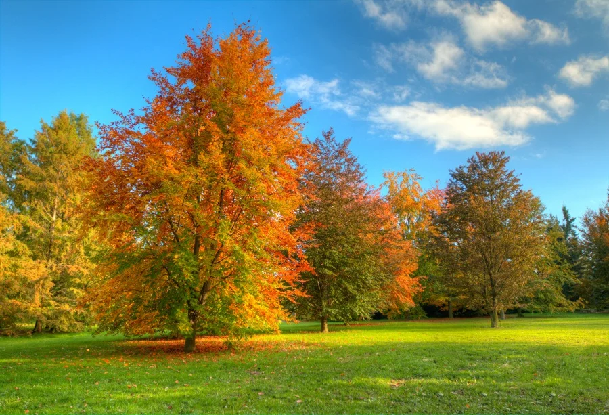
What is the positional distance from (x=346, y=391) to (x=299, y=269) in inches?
415

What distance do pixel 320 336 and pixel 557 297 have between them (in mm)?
29876

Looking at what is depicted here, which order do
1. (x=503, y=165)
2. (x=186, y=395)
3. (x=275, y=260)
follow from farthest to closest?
(x=503, y=165) > (x=275, y=260) > (x=186, y=395)

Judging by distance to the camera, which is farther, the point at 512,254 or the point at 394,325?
the point at 394,325

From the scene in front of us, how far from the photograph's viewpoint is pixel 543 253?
90.8 ft

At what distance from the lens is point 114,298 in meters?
13.1

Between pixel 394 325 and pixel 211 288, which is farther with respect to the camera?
pixel 394 325

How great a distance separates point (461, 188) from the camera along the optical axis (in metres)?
26.7

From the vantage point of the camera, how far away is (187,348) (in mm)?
13461

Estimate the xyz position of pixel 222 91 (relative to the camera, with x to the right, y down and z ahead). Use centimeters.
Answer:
(-301, -426, 1288)

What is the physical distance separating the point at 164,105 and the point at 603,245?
48.9 meters

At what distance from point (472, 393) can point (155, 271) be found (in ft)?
32.6

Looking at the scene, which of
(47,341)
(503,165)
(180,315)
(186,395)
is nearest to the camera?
(186,395)

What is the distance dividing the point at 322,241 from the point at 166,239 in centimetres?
1128

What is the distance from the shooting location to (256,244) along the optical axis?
41.4ft

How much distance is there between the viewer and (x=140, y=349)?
1422cm

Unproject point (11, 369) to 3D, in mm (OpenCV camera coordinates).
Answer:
(-7856, 4341, 9445)

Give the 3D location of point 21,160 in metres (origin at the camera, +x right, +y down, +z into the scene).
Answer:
(-22.71, -3.80, 28.22)

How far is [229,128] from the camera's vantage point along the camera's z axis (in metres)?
13.0

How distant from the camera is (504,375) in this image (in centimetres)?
855

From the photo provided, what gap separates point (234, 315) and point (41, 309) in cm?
2078

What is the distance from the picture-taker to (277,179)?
13234 mm

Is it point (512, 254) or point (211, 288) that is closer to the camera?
point (211, 288)
